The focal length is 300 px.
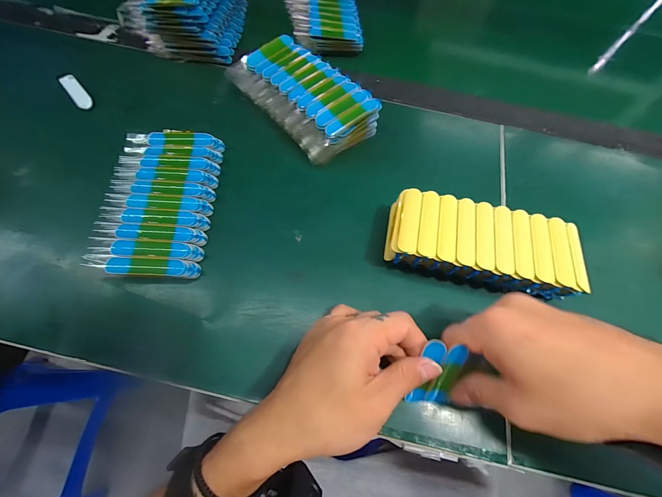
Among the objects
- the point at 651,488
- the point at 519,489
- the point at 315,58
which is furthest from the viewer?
the point at 519,489

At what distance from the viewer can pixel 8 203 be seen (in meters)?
0.342

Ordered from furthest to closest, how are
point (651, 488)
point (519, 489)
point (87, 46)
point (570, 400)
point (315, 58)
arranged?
point (519, 489) > point (87, 46) > point (315, 58) > point (651, 488) > point (570, 400)

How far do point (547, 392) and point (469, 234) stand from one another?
0.122m

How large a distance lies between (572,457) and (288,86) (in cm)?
42.0

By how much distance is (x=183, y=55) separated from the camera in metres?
0.362

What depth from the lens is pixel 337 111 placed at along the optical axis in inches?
11.73

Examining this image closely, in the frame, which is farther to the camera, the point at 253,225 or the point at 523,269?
the point at 253,225

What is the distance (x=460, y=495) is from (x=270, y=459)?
376 millimetres

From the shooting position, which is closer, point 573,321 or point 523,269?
point 573,321

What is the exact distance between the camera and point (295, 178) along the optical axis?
308 mm

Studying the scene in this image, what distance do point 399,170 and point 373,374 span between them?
9.07 inches

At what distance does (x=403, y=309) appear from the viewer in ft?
0.855

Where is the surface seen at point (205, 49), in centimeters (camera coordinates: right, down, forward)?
(-14.9, -23.7, 35.2)

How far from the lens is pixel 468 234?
24.4 centimetres

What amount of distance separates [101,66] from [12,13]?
0.549ft

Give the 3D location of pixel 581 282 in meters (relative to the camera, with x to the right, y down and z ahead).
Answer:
(0.195, 0.026, 0.230)

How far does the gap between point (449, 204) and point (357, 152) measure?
130 mm

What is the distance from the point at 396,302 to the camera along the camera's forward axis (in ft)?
0.863

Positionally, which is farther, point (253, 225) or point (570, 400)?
point (253, 225)

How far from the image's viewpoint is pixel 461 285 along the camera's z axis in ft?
0.879

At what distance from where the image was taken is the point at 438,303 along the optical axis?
0.262 m

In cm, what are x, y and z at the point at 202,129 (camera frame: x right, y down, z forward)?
(-14.2, -13.2, 32.8)
